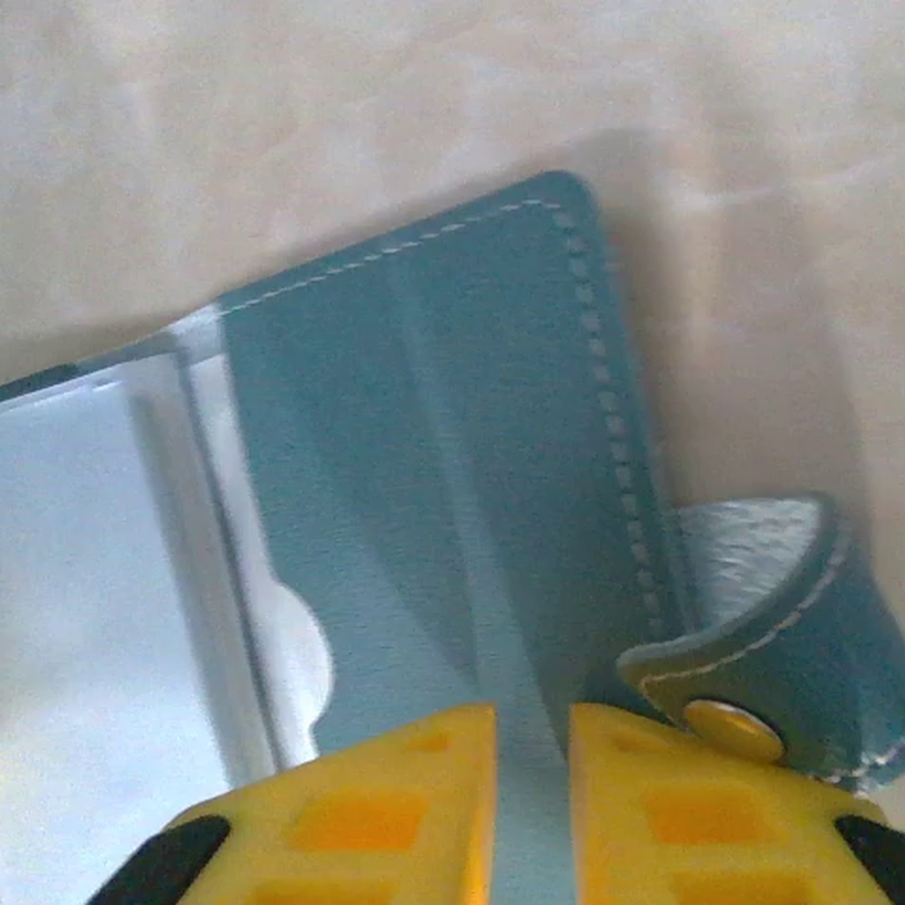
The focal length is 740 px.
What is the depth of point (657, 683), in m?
0.08
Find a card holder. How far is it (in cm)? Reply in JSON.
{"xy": [457, 434], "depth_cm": 9.1}
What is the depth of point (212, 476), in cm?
11.2
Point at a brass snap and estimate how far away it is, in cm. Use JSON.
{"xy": [734, 730], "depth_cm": 7.6}
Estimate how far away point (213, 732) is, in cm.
11.5
